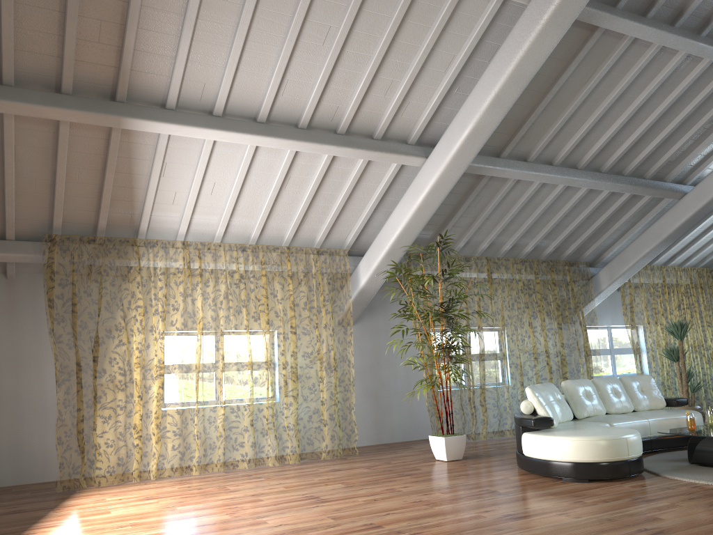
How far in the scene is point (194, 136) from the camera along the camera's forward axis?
5.64 m

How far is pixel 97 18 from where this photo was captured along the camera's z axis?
189 inches

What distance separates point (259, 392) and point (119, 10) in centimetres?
936

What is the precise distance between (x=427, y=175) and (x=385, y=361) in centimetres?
327

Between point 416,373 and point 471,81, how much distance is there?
445cm

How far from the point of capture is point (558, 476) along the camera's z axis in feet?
17.3

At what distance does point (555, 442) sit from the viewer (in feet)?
17.4

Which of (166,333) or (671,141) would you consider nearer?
(671,141)

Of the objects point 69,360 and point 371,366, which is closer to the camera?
point 371,366

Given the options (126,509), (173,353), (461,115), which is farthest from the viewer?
(173,353)

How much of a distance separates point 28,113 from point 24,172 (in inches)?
39.6

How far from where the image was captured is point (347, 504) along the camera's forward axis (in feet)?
15.6

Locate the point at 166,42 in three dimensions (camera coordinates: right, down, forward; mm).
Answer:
(-1569, -1857, 5107)

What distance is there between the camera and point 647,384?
734 cm

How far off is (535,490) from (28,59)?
531 centimetres

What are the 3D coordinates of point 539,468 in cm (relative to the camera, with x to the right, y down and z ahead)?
(162, 178, 546)

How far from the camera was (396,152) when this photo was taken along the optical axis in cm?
654

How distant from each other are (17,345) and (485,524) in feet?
17.9

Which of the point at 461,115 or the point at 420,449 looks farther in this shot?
the point at 420,449

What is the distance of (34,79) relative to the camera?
5.08m

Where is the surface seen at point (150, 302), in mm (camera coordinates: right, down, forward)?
(-4617, 789, 13855)

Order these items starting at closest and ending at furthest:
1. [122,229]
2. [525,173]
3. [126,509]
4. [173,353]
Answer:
[126,509]
[122,229]
[525,173]
[173,353]

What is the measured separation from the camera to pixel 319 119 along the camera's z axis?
6205 mm
